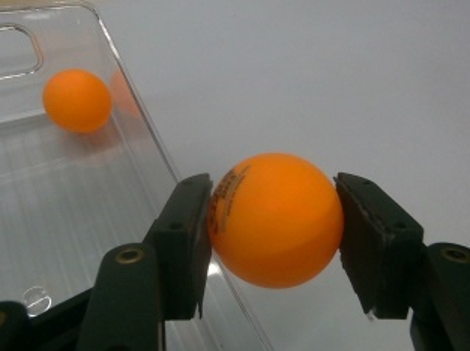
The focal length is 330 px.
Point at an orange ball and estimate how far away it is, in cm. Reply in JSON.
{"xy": [274, 219], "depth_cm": 7.0}
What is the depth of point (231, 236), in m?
0.08
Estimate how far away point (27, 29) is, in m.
0.26
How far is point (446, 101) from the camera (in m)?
0.34
